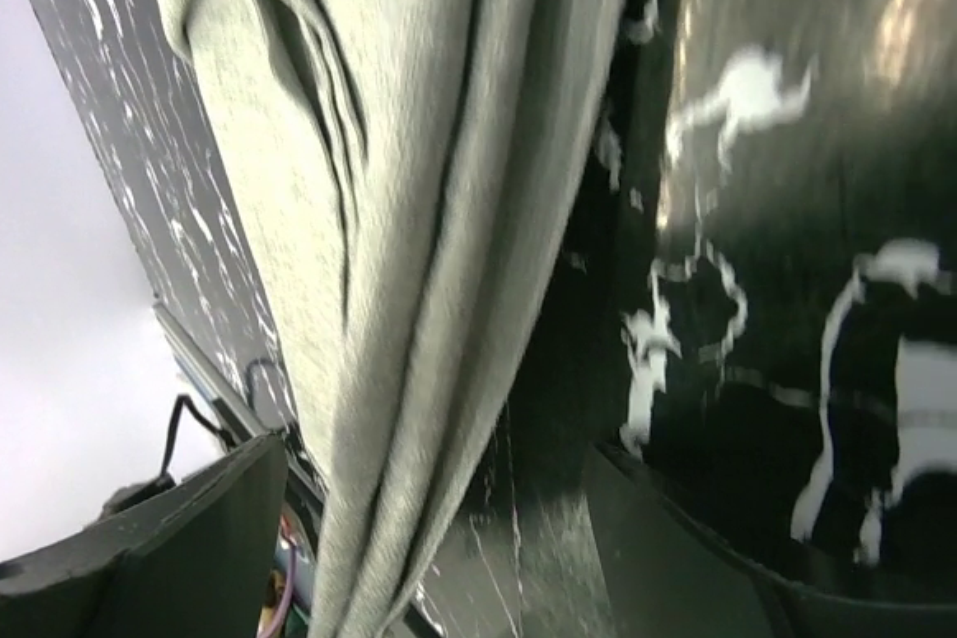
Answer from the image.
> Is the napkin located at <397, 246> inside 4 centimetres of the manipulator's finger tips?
no
